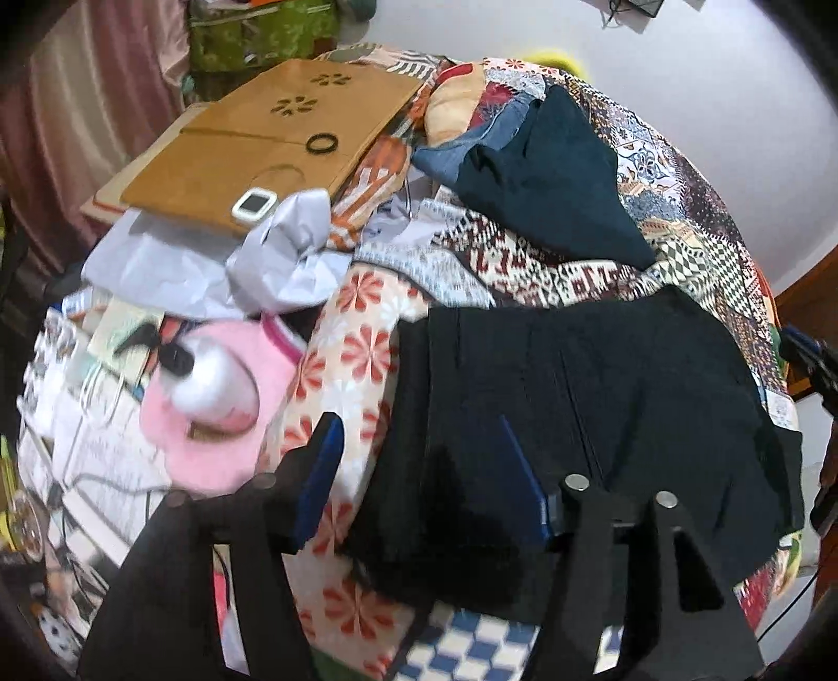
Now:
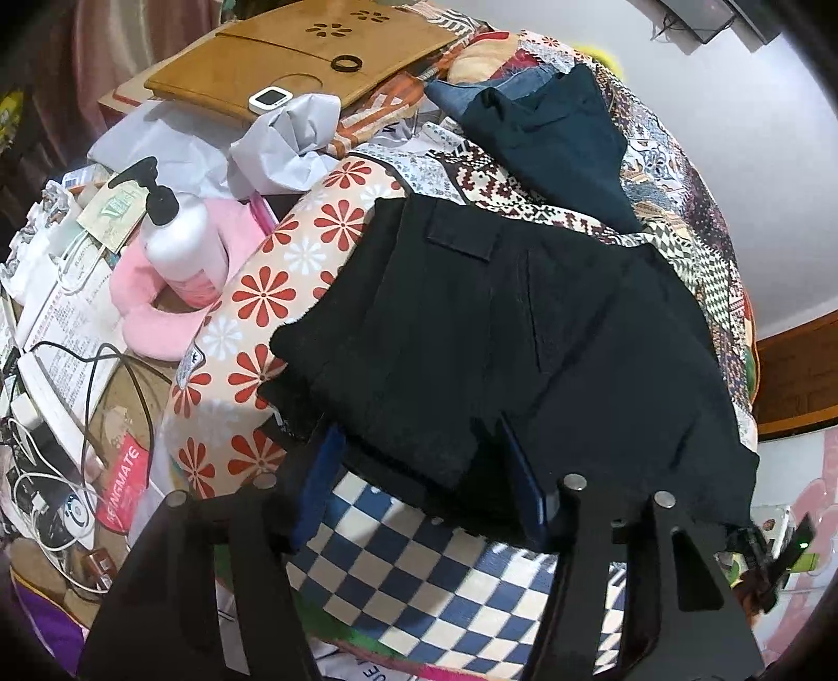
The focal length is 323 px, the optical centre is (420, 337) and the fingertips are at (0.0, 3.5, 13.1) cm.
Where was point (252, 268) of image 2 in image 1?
[292, 418]
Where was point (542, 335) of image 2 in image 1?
[590, 440]
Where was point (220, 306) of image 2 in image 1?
[269, 458]
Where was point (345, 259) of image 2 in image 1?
[382, 392]
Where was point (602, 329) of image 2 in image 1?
[643, 421]
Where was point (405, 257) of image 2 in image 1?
[444, 392]
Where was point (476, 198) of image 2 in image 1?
[493, 279]
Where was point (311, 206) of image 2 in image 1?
[332, 339]
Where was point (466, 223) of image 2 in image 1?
[494, 331]
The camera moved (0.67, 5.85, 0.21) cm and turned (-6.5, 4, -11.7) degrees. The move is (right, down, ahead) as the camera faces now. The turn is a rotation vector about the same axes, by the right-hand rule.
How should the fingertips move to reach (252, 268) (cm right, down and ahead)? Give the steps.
Match in image 1: (292, 418)
Lens distortion: too large to triangulate
Depth ~ 19.0 cm
Right of the camera ~ -11.1 cm
Down from the camera ~ -4.6 cm
From the fingertips = (right, down, depth) - fingertips = (-11.1, -4.6, 19.0) - (0.0, 3.5, 13.1) = (-11.1, -8.1, 5.9) cm
Would the fingertips close on that exact spot? no
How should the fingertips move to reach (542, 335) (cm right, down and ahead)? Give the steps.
Match in image 1: (590, 440)
Lens distortion: too large to triangulate
Depth ~ 16.7 cm
Right of the camera ~ 6.6 cm
Down from the camera ~ -0.1 cm
From the fingertips = (right, down, depth) - fingertips = (6.6, -0.1, 16.7) - (0.0, 3.5, 13.1) = (6.6, -3.6, 3.6) cm
Would the fingertips close on that exact spot? no
